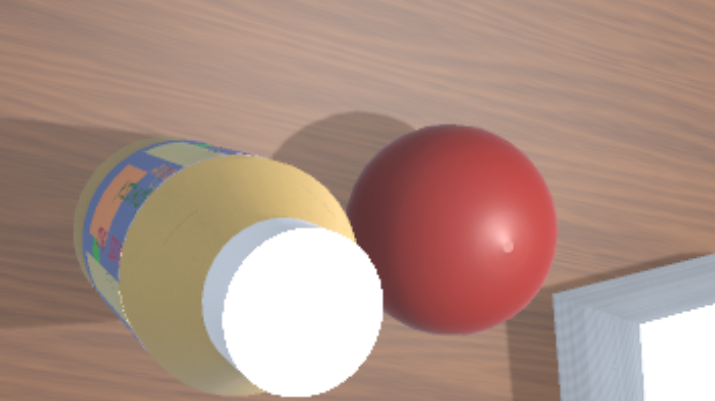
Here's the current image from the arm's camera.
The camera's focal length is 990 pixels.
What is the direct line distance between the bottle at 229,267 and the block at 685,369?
Close to 16.9 centimetres.
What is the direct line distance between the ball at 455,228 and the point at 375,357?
Close to 7.1 centimetres.
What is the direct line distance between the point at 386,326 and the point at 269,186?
Close to 11.4 centimetres.
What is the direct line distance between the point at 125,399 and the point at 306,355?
Close to 10.9 centimetres.
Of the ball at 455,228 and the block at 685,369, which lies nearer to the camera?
The nearer one is the ball.
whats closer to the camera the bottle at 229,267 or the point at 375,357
The bottle at 229,267 is closer to the camera.
